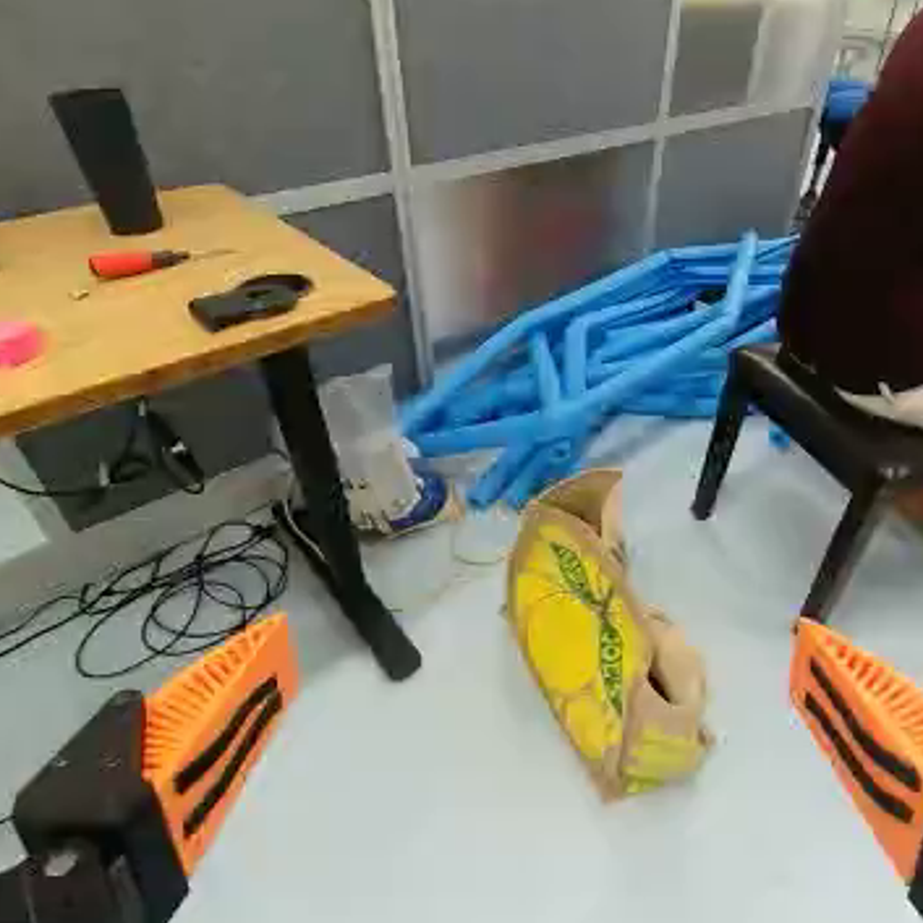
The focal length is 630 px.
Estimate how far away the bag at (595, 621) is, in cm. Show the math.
True size ≈ 50.3 cm
Edges: (541, 494), (665, 785)
Size in pixels = √((665 - 541)² + (785 - 494)²) = 316 px
Depth = focal length · true size / size in pixels = 630 · 50.3 / 316 = 100.3 cm
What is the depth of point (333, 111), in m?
1.195
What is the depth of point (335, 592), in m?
1.279
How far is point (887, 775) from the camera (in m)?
0.131
